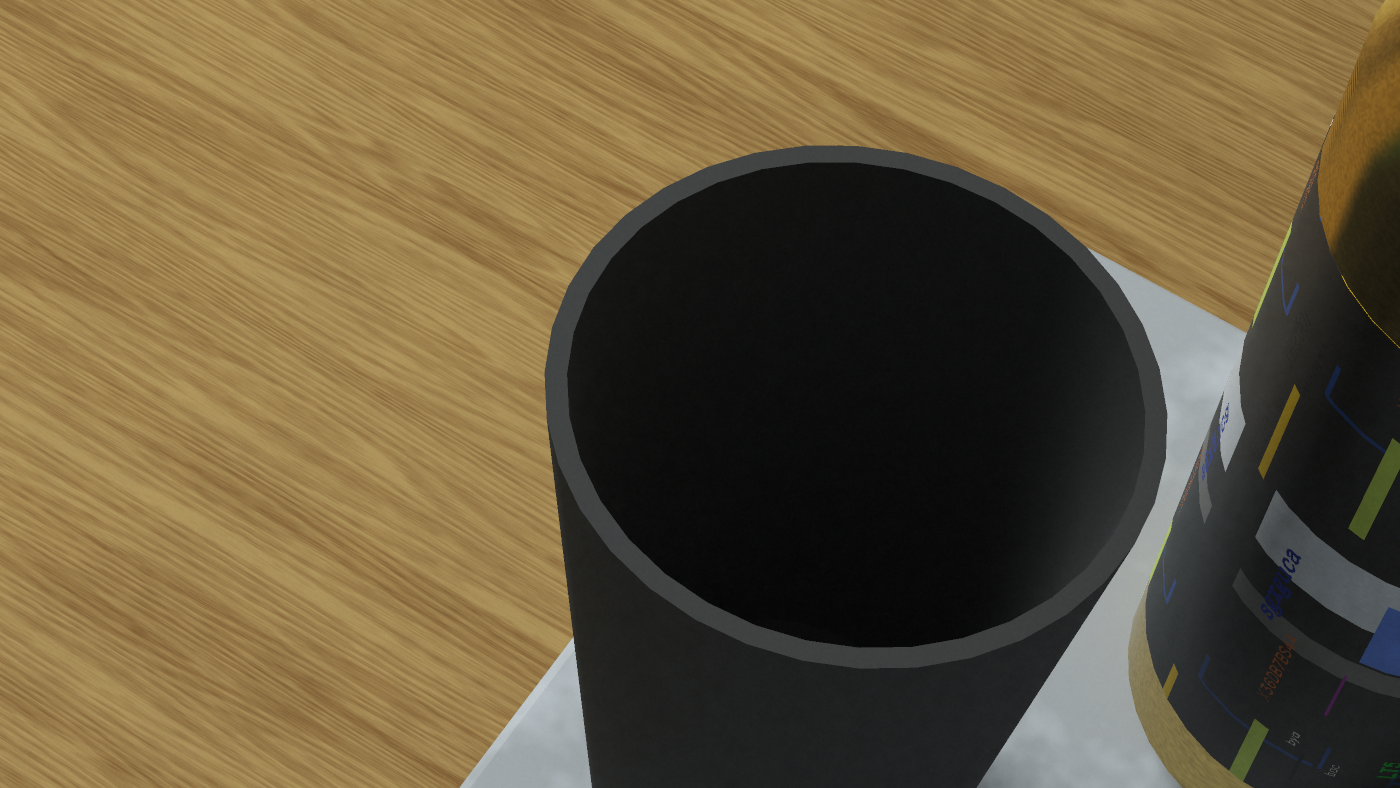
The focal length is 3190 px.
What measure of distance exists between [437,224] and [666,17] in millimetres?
173

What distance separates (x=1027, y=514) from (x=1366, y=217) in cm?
8.3

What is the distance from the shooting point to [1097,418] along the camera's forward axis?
44.7cm

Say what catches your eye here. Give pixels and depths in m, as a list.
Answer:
- cup (838, 470): 0.499 m

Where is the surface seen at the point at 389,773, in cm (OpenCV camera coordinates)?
(-13.1, 16.0, 134.5)

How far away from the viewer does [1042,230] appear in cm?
44.4

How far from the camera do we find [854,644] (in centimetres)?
52.9

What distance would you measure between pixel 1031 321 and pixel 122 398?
3.374 feet

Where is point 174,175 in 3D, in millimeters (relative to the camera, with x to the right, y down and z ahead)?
(-248, -103, 1508)

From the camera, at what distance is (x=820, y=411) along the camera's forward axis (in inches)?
19.26

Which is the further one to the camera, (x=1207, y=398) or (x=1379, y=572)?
(x=1207, y=398)

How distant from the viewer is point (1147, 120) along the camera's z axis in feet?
5.176

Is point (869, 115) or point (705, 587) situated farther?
point (869, 115)

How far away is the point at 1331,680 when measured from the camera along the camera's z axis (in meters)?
0.475

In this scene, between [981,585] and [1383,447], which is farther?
[981,585]

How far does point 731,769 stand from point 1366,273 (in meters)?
0.110

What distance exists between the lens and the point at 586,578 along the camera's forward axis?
16.91 inches

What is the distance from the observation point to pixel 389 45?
5.127 ft
